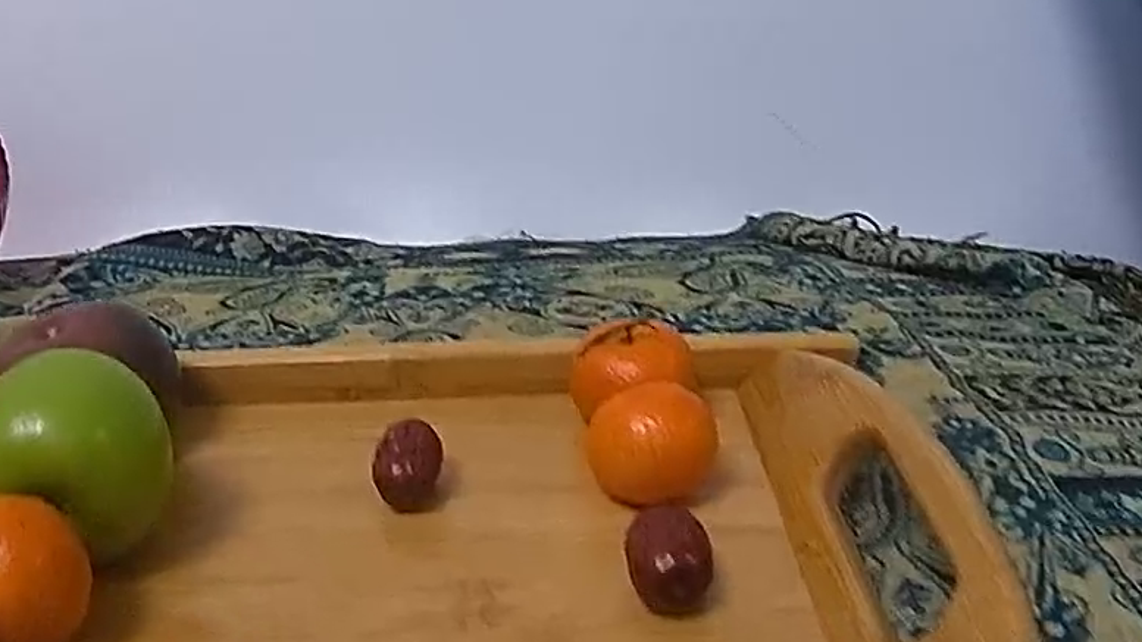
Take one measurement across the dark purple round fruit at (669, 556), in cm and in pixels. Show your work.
Actual size ≈ 2.6 cm
Edge pixels: (669, 506), (669, 614)
Apparent size = 614 − 506 = 108 px
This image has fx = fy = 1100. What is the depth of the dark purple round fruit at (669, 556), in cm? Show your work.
Depth = focal length × actual size ÷ apparent size = 1100 × 2.6 ÷ 108 = 26.5 cm
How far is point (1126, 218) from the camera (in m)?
0.73
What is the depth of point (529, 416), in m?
0.35
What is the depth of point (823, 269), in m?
0.57
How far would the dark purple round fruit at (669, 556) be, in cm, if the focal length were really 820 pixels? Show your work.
Depth = focal length × actual size ÷ apparent size = 820 × 2.6 ÷ 108 = 19.7 cm
